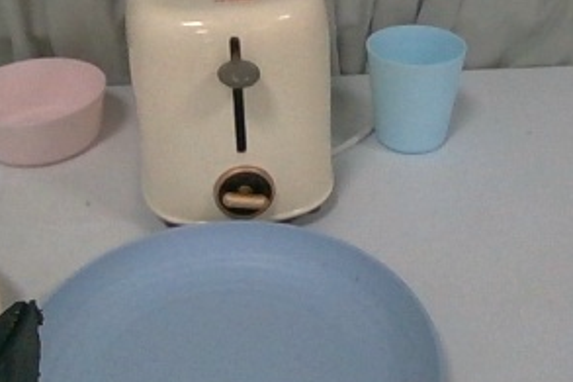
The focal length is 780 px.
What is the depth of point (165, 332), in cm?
45.1
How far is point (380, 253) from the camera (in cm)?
51.4
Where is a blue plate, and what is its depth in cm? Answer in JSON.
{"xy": [243, 375], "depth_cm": 42.1}
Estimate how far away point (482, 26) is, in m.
0.70
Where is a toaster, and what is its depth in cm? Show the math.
Location: (229, 61)
Endpoints: (132, 72), (330, 68)
Apparent size = sqrt((330 - 132)**2 + (72 - 68)**2) = 198 px
Real size ~ 12.3 cm
Distance = focal length * real size / apparent size = 780 * 12.3 / 198 = 48.5 cm
